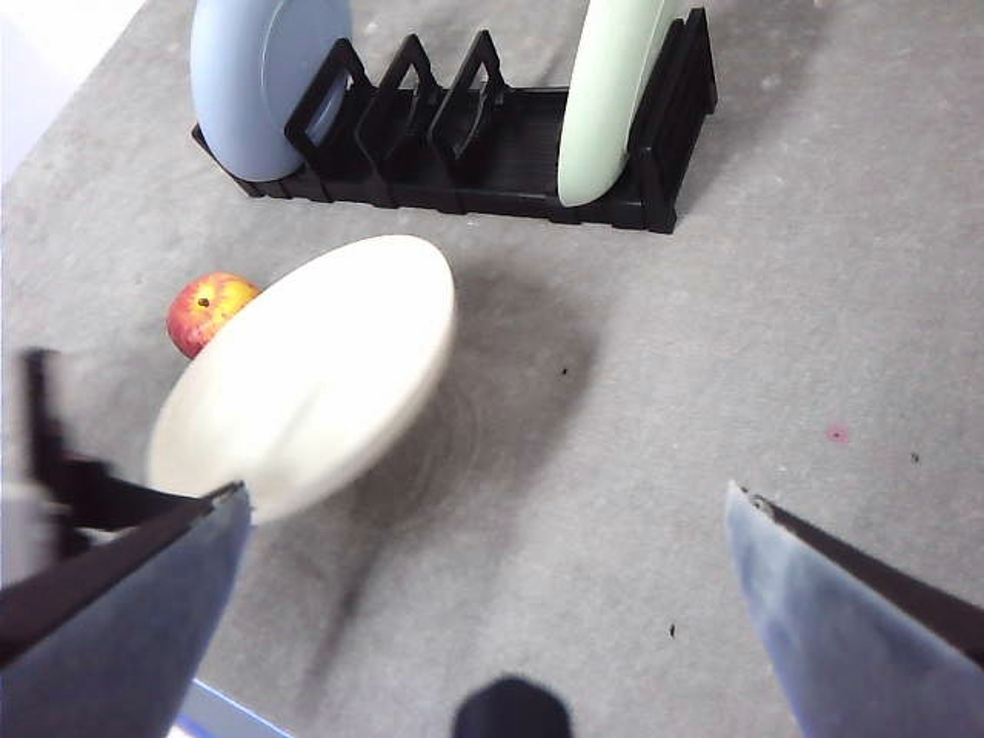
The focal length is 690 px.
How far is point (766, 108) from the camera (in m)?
0.481
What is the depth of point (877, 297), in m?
0.393
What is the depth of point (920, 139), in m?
0.428
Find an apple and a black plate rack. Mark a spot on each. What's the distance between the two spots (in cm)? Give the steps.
Apple: pixel (217, 295), depth ~ 49.4 cm
Black plate rack: pixel (458, 149), depth ~ 53.1 cm
Offset across the image ~ 20.5 cm
Depth offset = 53.1 - 49.4 = 3.7 cm
Total distance = sqrt(offset across the image**2 + depth offset**2) = sqrt(20.5**2 + 3.7**2) = 20.8 cm
